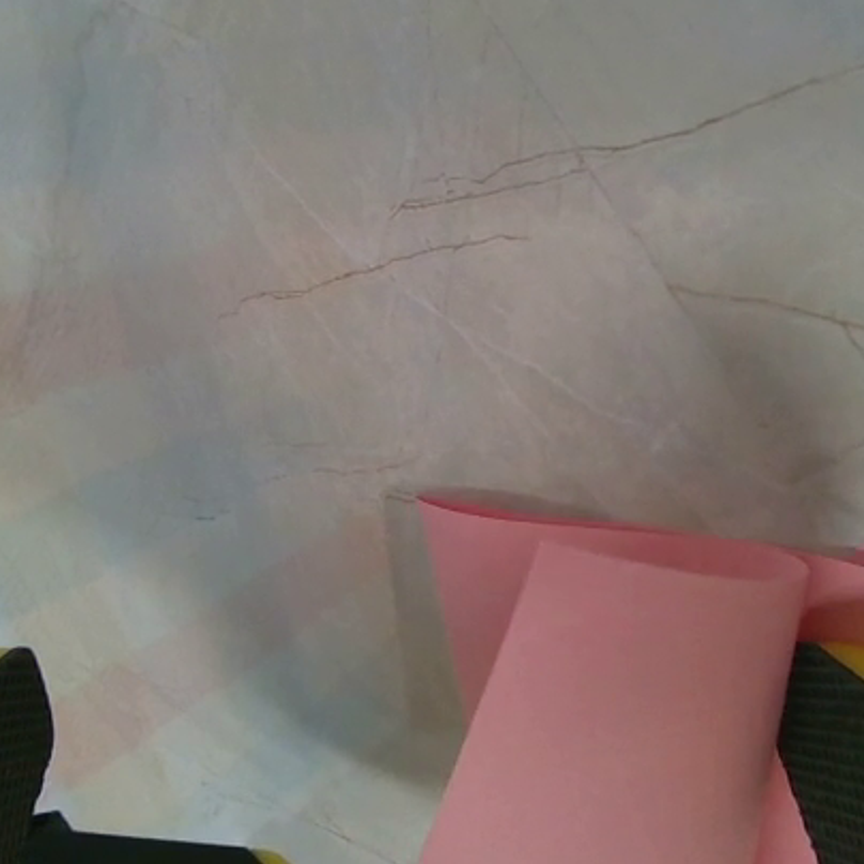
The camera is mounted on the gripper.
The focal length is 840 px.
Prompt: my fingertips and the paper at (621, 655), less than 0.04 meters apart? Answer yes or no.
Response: yes

